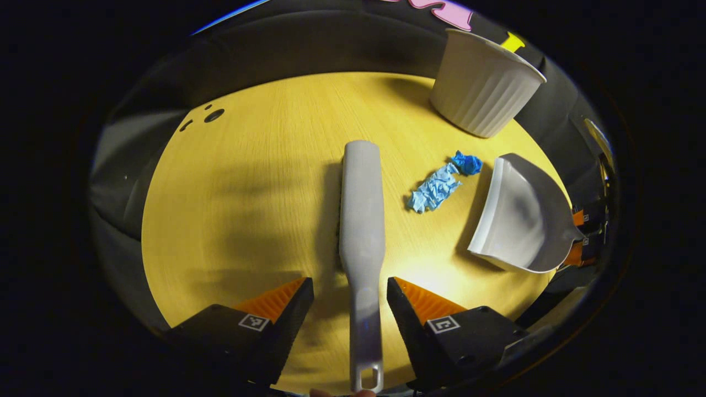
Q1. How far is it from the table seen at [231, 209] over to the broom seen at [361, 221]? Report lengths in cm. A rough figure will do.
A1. 15 cm

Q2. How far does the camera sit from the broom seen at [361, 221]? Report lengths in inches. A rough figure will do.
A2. 5 in

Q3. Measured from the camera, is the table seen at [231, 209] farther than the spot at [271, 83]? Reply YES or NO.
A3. NO

